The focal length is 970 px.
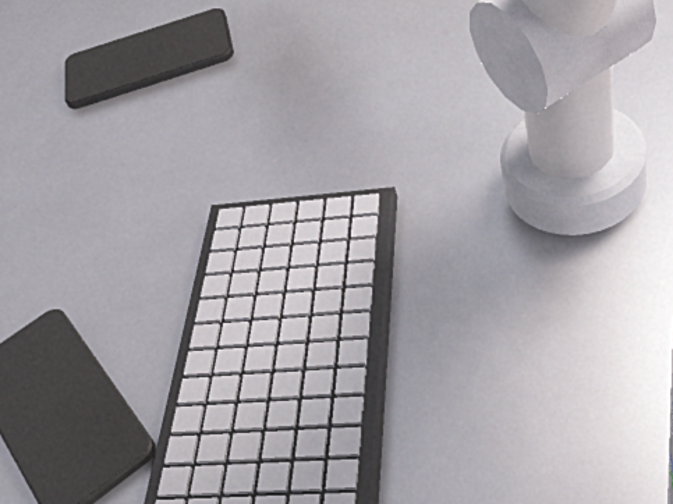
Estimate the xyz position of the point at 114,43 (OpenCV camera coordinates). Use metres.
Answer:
(-0.189, -0.179, 0.832)

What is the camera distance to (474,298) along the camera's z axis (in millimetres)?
585

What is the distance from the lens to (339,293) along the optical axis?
1.943 feet

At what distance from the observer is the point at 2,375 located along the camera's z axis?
24.79 inches

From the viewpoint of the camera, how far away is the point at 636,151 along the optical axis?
0.581m

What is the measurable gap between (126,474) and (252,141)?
270 millimetres

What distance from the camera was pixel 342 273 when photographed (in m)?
0.601

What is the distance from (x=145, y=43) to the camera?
2.696ft

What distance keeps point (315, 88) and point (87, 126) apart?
190 millimetres

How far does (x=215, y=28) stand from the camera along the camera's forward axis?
812 mm

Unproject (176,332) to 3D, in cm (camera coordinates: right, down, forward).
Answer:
(-10.2, 5.1, 62.7)

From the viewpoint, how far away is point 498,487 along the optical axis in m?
0.507
